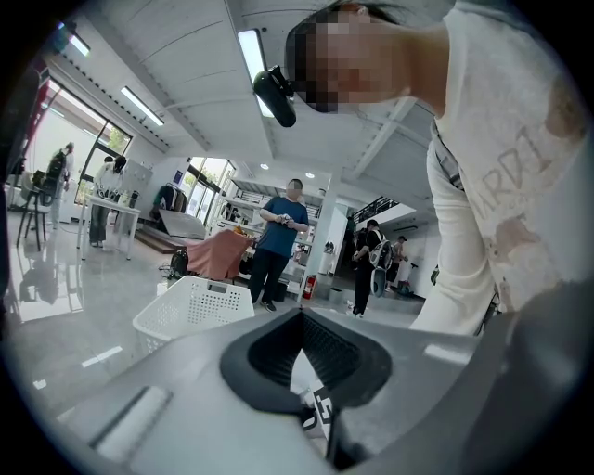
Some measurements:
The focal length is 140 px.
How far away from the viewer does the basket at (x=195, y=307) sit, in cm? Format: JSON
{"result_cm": 42.6}
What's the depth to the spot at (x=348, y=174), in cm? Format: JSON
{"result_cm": 292.3}
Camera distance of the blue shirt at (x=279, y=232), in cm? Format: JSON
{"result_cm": 176.6}
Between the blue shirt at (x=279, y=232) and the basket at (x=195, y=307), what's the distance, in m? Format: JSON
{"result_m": 1.390}
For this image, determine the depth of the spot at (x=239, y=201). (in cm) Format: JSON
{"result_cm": 248.1}
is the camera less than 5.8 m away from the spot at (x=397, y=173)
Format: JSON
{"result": true}
